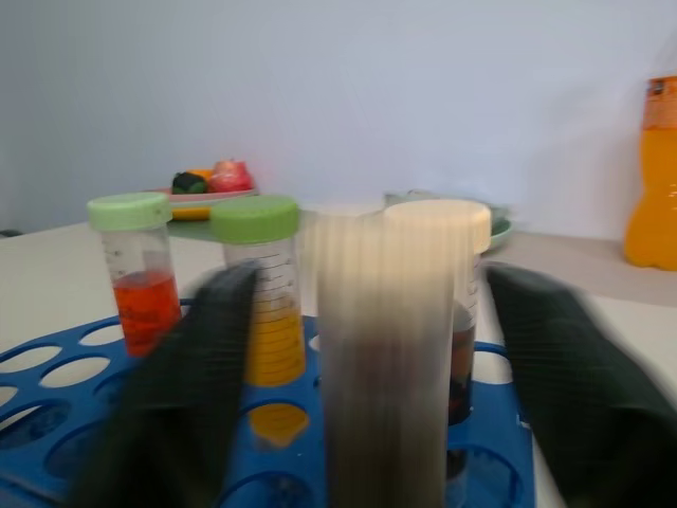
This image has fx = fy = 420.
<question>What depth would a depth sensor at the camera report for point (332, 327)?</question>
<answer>Roughly 7.5 cm.</answer>
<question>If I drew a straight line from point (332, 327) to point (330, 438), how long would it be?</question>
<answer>Roughly 2.4 cm.</answer>
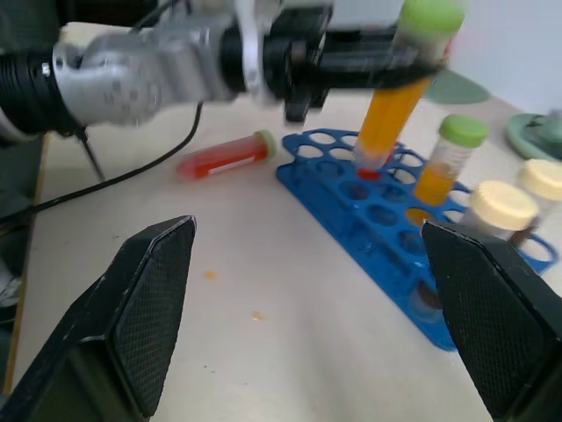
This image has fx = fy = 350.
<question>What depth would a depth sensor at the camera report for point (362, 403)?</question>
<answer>Roughly 21.4 cm.</answer>
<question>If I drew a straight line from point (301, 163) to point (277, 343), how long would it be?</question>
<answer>Roughly 16.5 cm.</answer>
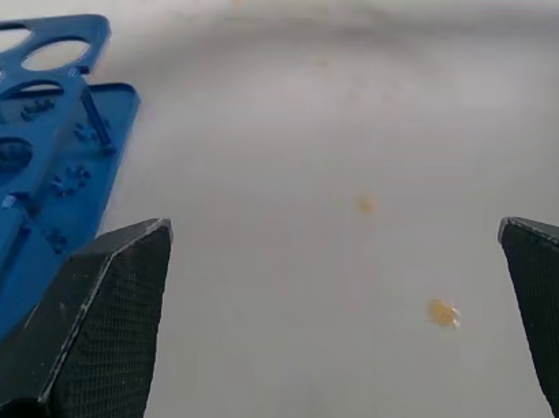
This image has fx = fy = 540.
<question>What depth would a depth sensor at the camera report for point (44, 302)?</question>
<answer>Roughly 6.9 cm.</answer>
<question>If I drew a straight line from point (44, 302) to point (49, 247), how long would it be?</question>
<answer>Roughly 10.7 cm.</answer>
